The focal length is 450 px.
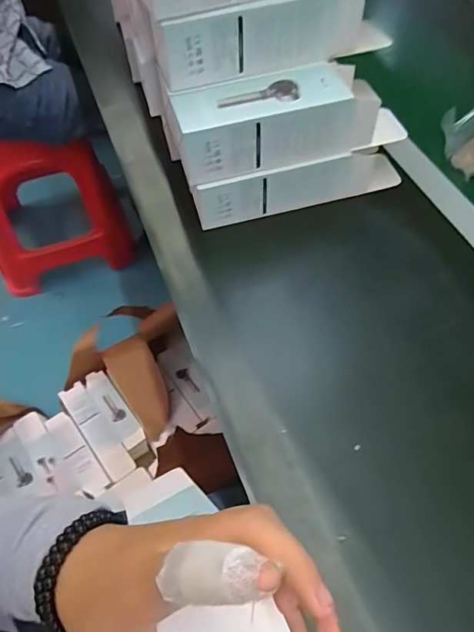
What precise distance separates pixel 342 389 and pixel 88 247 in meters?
1.03

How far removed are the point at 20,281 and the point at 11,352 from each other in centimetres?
57.1

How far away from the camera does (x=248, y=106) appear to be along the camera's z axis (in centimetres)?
41.3

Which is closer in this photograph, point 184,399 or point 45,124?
point 45,124

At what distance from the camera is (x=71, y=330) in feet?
5.86

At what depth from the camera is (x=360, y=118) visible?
0.43m

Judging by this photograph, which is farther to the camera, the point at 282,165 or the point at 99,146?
the point at 99,146

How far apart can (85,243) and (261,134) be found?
98.5 centimetres

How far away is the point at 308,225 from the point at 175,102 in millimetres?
184

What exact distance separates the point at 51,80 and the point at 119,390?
71.4 centimetres

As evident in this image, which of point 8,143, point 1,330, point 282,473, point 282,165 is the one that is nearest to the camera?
point 282,473

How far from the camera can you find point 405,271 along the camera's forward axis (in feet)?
1.51

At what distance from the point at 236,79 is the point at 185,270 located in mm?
190

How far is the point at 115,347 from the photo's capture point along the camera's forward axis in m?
1.14

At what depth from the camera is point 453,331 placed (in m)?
0.42

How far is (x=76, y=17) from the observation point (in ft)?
3.03

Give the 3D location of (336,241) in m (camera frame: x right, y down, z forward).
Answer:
(0.107, -0.080, 0.486)

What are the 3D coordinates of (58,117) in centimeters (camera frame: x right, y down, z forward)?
(-38.2, -42.5, 97.0)

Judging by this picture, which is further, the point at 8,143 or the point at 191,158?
the point at 8,143

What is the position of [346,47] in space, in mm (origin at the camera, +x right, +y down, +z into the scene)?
(109, -267, 451)

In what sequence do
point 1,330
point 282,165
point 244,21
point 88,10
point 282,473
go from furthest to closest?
point 1,330, point 88,10, point 282,165, point 244,21, point 282,473

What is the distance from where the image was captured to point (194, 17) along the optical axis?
382mm

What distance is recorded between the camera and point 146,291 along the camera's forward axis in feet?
4.82
